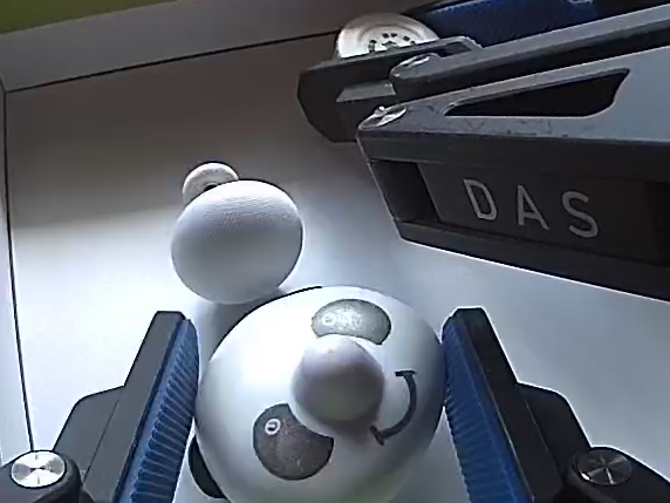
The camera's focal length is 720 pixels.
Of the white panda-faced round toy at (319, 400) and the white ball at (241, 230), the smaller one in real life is the white ball.
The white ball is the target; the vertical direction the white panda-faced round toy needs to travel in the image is up.
